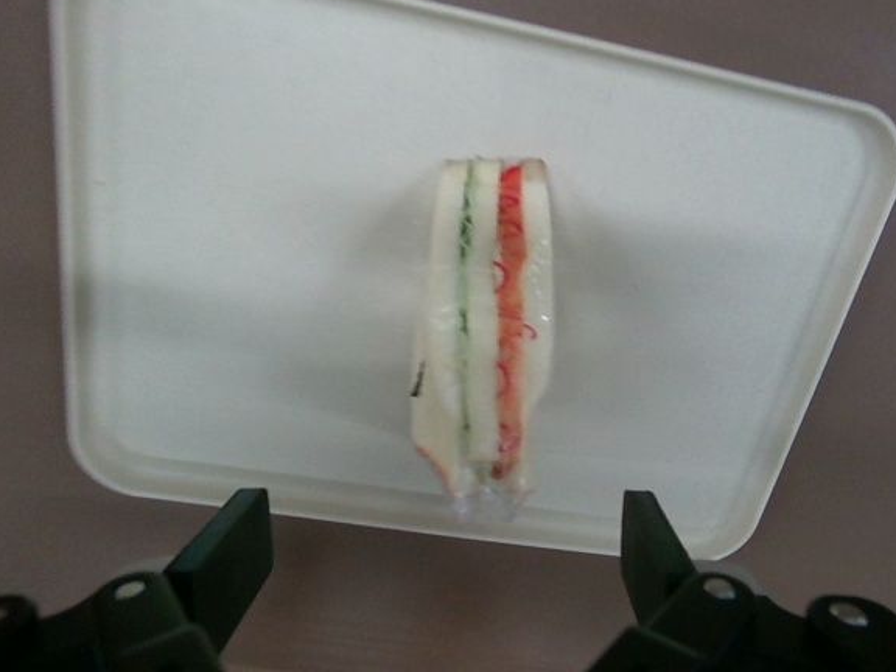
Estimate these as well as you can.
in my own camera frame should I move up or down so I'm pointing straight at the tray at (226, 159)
up
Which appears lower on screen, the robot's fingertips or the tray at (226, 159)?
the robot's fingertips
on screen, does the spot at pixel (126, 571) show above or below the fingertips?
below
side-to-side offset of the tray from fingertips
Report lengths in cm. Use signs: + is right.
-10.9
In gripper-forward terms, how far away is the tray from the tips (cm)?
12.7
